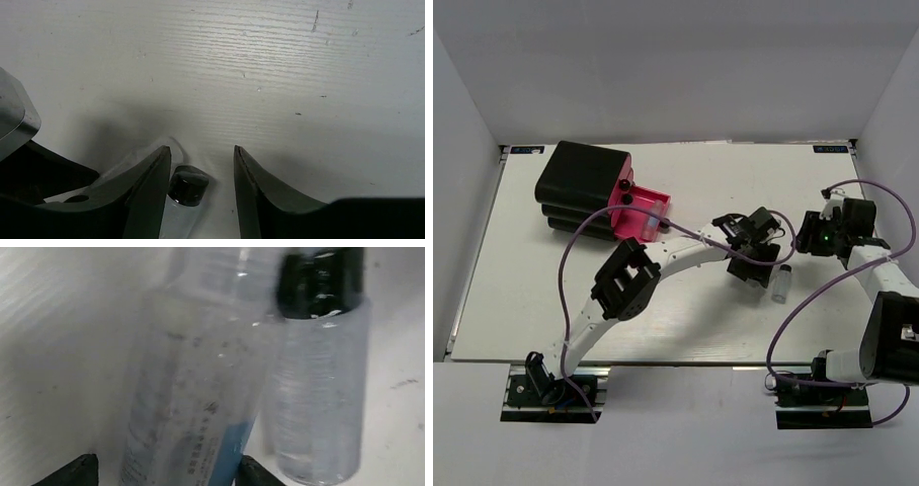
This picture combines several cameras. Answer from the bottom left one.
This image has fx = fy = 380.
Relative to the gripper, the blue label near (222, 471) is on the right.
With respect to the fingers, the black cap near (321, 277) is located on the right.
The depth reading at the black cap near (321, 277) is 11.0 centimeters.
